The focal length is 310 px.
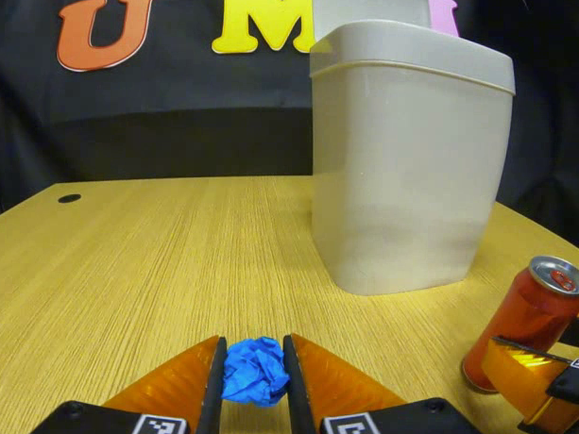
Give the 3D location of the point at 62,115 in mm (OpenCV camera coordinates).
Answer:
(-582, -307, 582)

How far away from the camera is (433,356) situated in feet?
0.691

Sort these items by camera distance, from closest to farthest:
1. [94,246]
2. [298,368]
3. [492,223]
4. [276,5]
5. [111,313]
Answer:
[298,368], [111,313], [94,246], [492,223], [276,5]

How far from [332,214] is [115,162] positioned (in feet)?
2.015

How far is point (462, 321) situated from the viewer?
0.250 m

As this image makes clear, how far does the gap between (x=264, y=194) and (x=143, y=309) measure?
0.375 meters

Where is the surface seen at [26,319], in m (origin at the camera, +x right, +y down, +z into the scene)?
(-0.253, 0.116, 0.195)

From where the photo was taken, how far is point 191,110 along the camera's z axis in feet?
2.126

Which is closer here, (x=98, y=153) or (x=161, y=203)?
(x=161, y=203)

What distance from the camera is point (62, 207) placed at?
47.0 cm

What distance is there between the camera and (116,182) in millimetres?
638

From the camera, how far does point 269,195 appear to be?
575 millimetres

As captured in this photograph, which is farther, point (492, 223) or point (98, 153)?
point (98, 153)

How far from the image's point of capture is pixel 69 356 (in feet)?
0.572

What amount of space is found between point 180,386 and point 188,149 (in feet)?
2.215

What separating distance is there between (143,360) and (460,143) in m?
0.339

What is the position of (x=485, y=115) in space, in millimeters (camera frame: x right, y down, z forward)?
(188, -107, 226)

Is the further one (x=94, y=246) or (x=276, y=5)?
(x=276, y=5)

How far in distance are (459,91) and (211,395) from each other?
11.54 inches

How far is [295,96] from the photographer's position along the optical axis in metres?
0.698

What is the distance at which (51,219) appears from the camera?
1.352ft

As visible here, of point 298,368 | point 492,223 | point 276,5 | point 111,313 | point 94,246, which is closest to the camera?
point 298,368

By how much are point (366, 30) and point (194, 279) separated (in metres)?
0.319
